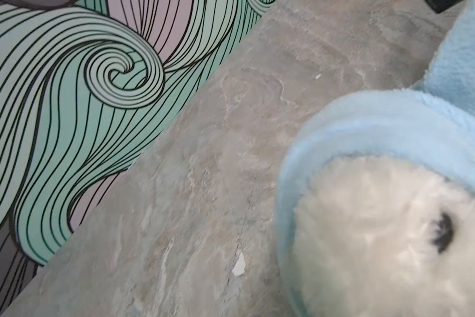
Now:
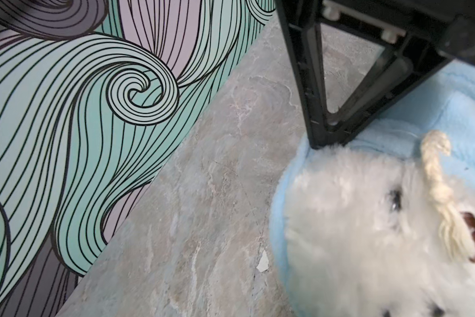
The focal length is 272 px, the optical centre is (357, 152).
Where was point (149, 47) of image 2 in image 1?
[136, 26]
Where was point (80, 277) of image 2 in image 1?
[40, 267]
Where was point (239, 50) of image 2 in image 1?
[232, 39]
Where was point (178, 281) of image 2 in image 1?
[145, 279]
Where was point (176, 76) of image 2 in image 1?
[163, 60]
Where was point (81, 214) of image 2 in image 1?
[46, 198]
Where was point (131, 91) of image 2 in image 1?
[112, 72]
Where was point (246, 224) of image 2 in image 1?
[224, 223]
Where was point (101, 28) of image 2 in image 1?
[83, 2]
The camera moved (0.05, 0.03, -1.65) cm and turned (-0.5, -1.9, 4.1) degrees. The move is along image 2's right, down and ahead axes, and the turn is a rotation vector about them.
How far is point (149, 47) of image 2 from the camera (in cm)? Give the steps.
In image 1: (136, 26)
Lens distortion: small, but non-square pixels can throw off triangulation
Depth ≈ 47.7 cm
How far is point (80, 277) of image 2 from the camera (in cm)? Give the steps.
In image 1: (40, 267)
Lens distortion: small, but non-square pixels can throw off triangulation
Depth ≈ 43.2 cm
